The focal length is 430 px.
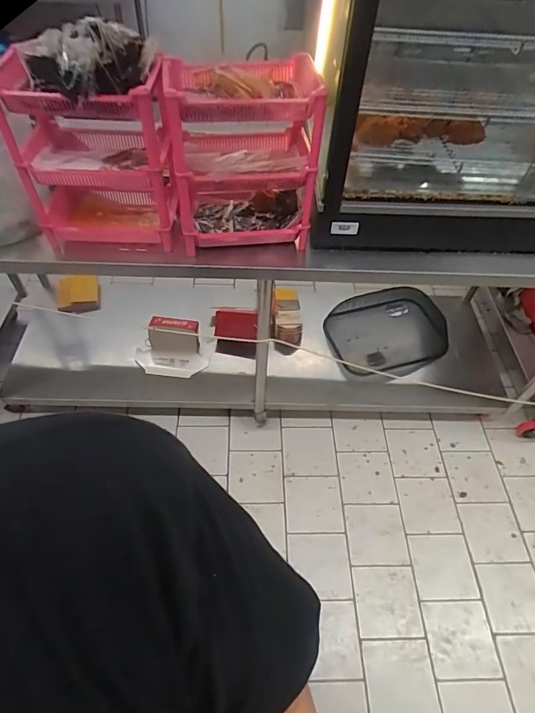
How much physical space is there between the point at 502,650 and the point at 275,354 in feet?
3.847

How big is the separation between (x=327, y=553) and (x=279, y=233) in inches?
40.03

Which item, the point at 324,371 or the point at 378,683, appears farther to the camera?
the point at 324,371

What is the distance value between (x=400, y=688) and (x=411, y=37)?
5.051ft

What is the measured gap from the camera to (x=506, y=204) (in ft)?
3.162

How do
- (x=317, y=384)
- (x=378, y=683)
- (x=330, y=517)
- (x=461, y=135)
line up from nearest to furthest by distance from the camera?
(x=461, y=135), (x=378, y=683), (x=330, y=517), (x=317, y=384)

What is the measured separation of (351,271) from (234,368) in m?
0.765

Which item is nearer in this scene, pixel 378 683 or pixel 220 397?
pixel 378 683

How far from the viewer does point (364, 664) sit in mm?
1235

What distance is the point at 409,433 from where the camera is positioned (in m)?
1.679

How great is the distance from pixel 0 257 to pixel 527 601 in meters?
1.768

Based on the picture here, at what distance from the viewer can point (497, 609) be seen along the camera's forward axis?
1.306 metres

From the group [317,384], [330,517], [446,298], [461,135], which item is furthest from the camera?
[446,298]

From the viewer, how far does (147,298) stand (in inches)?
80.85

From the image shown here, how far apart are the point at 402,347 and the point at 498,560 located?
779mm

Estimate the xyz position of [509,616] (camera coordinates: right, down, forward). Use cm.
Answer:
(73.1, 78.6, 129.6)

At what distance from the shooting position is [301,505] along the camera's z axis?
1.505 metres

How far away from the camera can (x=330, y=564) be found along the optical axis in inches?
54.54

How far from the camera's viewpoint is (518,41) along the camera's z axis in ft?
2.402

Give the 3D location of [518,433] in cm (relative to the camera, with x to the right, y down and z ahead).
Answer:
(97.4, 30.1, 168.1)

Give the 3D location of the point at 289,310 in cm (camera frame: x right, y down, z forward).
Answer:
(9.3, -18.7, 178.3)

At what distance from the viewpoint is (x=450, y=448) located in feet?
5.409
